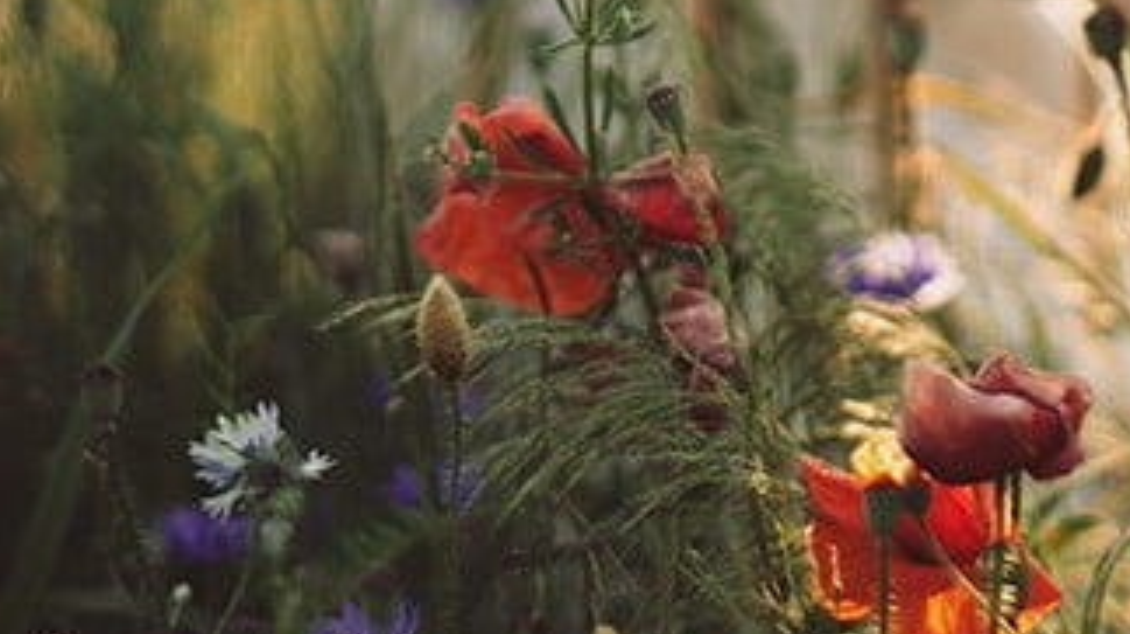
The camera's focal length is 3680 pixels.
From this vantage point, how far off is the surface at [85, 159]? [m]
Approx. 1.288m
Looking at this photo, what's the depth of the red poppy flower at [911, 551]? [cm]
Approx. 97.6cm
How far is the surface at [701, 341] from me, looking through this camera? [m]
Approx. 0.996m
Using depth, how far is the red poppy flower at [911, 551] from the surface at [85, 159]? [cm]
Approx. 42.7cm
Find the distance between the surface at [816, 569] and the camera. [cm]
Approx. 98.0cm
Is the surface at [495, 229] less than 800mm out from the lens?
No
